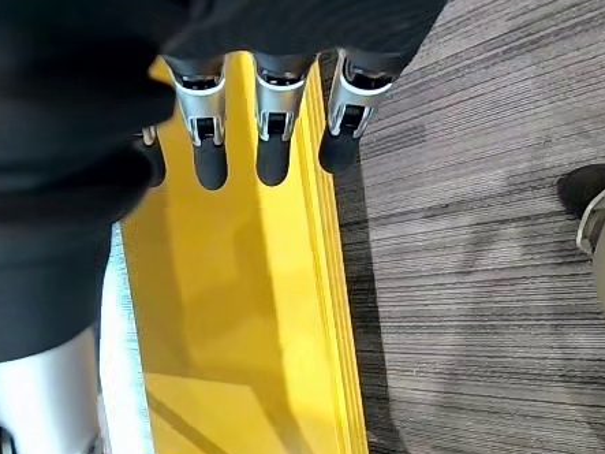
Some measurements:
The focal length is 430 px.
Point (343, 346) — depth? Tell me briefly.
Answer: Point (343, 346) sits 19.0 inches from the camera.
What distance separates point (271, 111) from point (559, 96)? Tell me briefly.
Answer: Point (271, 111) and point (559, 96) sit about 19.5 inches from each other.
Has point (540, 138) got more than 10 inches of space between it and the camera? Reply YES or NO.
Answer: YES.
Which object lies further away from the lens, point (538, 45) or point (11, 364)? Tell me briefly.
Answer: Of point (538, 45) and point (11, 364), the more remote from the camera is point (538, 45).
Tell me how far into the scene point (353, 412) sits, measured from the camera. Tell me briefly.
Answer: Looking through the camera, point (353, 412) is about 19.1 inches away.
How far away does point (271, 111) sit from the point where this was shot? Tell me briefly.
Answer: Looking through the camera, point (271, 111) is about 6.2 inches away.
